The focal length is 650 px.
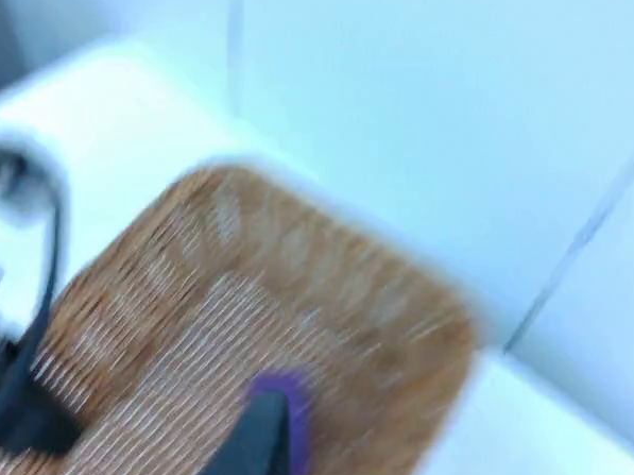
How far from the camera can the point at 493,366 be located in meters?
0.625

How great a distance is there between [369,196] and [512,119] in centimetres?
20.8

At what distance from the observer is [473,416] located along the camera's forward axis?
1.938 feet

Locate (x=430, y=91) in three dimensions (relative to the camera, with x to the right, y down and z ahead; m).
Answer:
(0.095, -0.122, 0.548)

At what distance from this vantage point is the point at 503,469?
1.846 ft

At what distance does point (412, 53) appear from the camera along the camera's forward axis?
0.537 m

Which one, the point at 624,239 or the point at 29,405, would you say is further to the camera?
the point at 624,239

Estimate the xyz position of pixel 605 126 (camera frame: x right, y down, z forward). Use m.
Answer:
(0.201, -0.077, 0.458)

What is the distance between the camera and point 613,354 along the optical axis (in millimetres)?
579

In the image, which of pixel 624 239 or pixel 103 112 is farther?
pixel 103 112

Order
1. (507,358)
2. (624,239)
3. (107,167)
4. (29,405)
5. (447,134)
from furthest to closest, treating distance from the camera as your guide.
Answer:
(107,167) → (507,358) → (447,134) → (624,239) → (29,405)

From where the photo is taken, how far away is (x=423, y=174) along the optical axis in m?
0.611

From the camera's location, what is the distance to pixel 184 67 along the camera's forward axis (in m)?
0.794

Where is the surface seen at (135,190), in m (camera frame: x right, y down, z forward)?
(-0.199, -0.051, 0.715)

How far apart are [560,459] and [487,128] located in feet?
0.982

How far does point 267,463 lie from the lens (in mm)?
86

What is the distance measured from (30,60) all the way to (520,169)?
906mm

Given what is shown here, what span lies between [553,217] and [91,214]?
1.504 ft

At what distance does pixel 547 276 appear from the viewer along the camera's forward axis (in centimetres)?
57.9

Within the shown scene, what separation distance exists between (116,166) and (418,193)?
343 mm

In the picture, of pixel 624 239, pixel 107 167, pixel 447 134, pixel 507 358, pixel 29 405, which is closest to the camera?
pixel 29 405

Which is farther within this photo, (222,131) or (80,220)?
(222,131)

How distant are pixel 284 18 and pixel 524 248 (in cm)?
30.7
